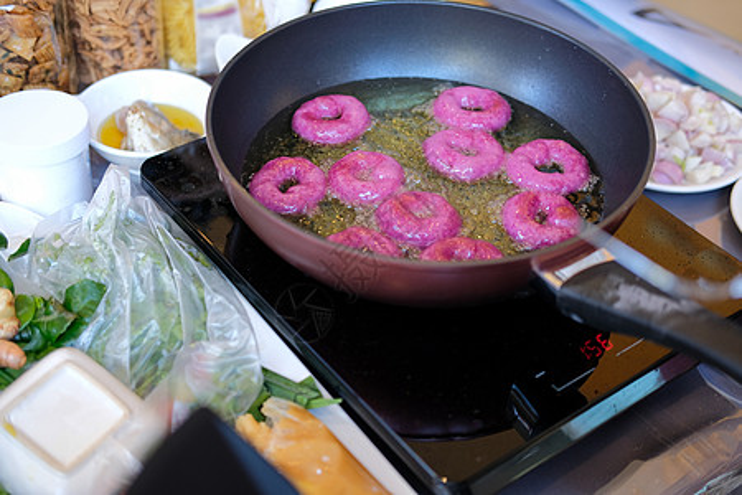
range to the plastic bag at pixel column 149, row 301 - 28.0in
range to the green leafy vegetable at pixel column 289, row 393 - 26.6in
range to the white bowl at pixel column 145, row 91 - 35.8in
range to the purple donut at pixel column 417, row 218 - 28.7in
length (the purple donut at pixel column 417, row 218) - 2.2in
